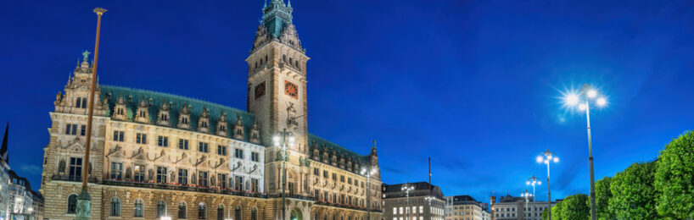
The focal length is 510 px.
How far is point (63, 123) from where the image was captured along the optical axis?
70.3 metres

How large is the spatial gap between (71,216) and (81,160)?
7781 millimetres

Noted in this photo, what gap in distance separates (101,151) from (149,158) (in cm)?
770

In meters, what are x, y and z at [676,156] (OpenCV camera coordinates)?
(24.66, 3.46, 38.53)

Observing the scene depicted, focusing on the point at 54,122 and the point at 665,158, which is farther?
the point at 54,122

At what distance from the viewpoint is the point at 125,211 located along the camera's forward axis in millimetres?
73438

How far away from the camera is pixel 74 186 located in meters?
69.4

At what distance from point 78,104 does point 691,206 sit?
7181 cm

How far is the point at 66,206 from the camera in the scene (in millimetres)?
68250

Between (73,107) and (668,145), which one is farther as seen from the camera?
(73,107)

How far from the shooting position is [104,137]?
7269 centimetres

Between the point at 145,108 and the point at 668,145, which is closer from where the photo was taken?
the point at 668,145

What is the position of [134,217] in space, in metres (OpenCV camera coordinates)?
(-30.54, 15.55, 74.00)

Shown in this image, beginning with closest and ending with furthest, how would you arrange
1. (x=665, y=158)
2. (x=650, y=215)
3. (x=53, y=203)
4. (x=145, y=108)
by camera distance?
(x=665, y=158) → (x=650, y=215) → (x=53, y=203) → (x=145, y=108)

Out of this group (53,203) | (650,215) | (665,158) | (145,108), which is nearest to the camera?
(665,158)

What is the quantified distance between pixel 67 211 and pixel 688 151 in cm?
6988

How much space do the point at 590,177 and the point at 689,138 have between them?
1150 centimetres

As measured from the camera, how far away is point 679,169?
38.1m

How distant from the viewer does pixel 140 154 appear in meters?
76.9

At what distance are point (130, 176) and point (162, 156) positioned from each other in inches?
231

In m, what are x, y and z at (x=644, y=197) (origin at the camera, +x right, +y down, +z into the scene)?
(28.73, 8.48, 49.75)

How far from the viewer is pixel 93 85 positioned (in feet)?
108

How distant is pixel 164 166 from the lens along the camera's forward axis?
262ft
